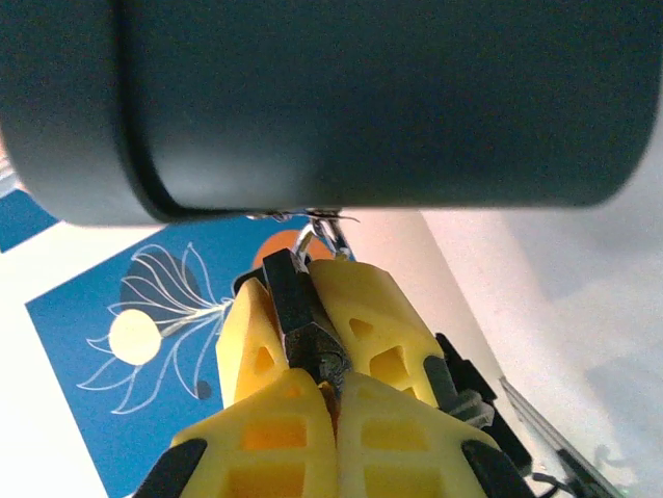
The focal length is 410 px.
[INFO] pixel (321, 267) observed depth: 10.6cm
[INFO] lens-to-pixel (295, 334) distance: 8.8cm
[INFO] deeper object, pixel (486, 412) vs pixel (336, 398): Pixel (486, 412)
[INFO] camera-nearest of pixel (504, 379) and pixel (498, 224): Pixel (498, 224)
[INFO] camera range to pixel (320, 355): 9.3cm
